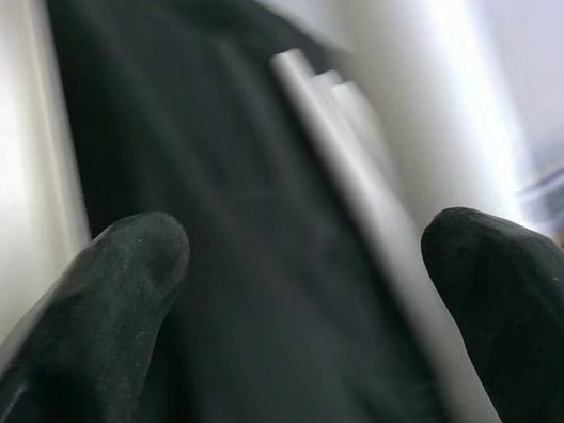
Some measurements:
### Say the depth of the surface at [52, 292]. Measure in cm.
6

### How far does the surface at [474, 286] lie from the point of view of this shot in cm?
8

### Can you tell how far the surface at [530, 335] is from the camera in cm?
6

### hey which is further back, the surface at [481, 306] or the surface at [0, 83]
surface at [0, 83]

